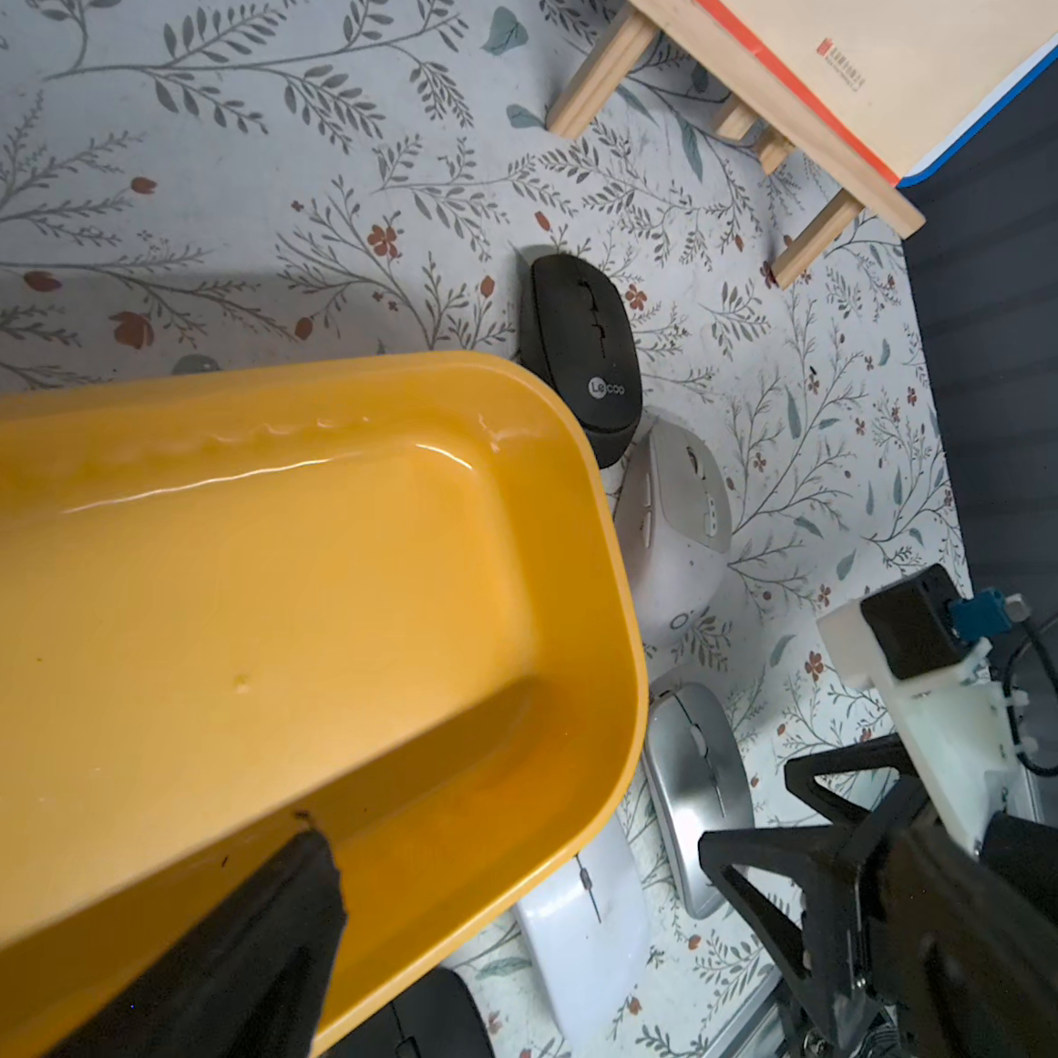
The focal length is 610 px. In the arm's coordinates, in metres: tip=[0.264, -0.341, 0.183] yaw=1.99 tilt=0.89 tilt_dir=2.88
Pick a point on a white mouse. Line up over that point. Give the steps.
White mouse: at (673, 510)
Spot straight below the gripper: (332, 732)
Error right in the image ≈ 0.134 m
Error up in the image ≈ 0.084 m
Image right, in the arm's axes = (cos(yaw), sin(yaw)) = (cos(1.99), sin(1.99)) = (-0.407, 0.913)
Image up, in the arm's axes = (-sin(yaw), cos(yaw)) = (-0.913, -0.407)
Move = error right * image right + error up * image up = 0.134 * (-0.407, 0.913) + 0.084 * (-0.913, -0.407) = (-0.131, 0.088) m
New position = tip + move = (0.264, -0.341) + (-0.131, 0.088) = (0.133, -0.253) m
Distance to move = sqrt((-0.131)^2 + 0.088^2) = 0.158 m
Lined up to begin with (within 0.02 m)? 0.158 >= 0.02, so no
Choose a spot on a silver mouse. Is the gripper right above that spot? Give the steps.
Silver mouse: at (692, 757)
Spot straight below the gripper: (332, 732)
Error right in the image ≈ 0.166 m
Error up in the image ≈ -0.025 m
Image right, in the arm's axes = (cos(yaw), sin(yaw)) = (cos(1.99), sin(1.99)) = (-0.407, 0.913)
Image up, in the arm's axes = (-sin(yaw), cos(yaw)) = (-0.913, -0.407)
Move = error right * image right + error up * image up = 0.166 * (-0.407, 0.913) + (-0.025) * (-0.913, -0.407) = (-0.045, 0.162) m
New position = tip + move = (0.264, -0.341) + (-0.045, 0.162) = (0.219, -0.179) m
Distance to move = sqrt((-0.045)^2 + 0.162^2) = 0.168 m
Lined up (within 0.02 m)? 0.168 >= 0.02, so no
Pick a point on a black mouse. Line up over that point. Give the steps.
Black mouse: at (576, 336)
Spot straight below the gripper: (332, 732)
Error right in the image ≈ 0.087 m
Error up in the image ≈ 0.155 m
Image right, in the arm's axes = (cos(yaw), sin(yaw)) = (cos(1.99), sin(1.99)) = (-0.407, 0.913)
Image up, in the arm's axes = (-sin(yaw), cos(yaw)) = (-0.913, -0.407)
Move = error right * image right + error up * image up = 0.087 * (-0.407, 0.913) + 0.155 * (-0.913, -0.407) = (-0.177, 0.016) m
New position = tip + move = (0.264, -0.341) + (-0.177, 0.016) = (0.087, -0.325) m
Distance to move = sqrt((-0.177)^2 + 0.016^2) = 0.178 m
Lined up to begin with (within 0.02 m)? 0.178 >= 0.02, so no
